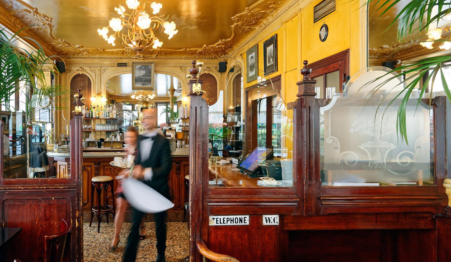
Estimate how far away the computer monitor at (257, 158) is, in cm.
246.7
